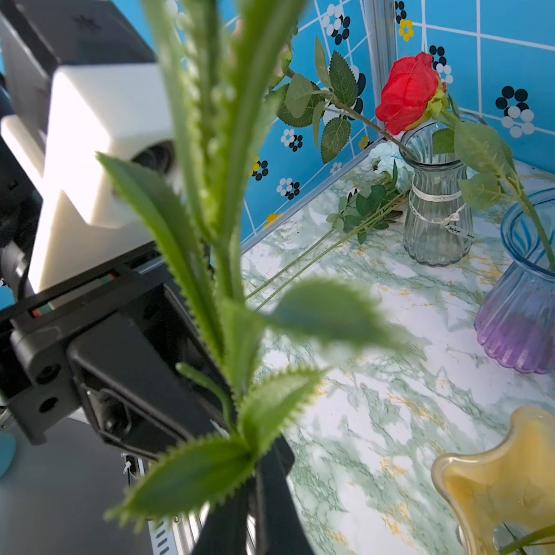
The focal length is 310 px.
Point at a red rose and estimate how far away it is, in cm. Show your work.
Location: (410, 91)
Opposite edges: (387, 82), (427, 102)
Span in the image = sqrt((427 - 387)^2 + (102 - 82)^2) = 45 px
Actual span: about 4.7 cm
Distance from the camera = focal length * actual span / span in the image = 310 * 4.7 / 45 = 32.4 cm
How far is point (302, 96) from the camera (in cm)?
30.7
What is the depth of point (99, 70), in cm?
6.5
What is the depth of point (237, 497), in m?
0.068
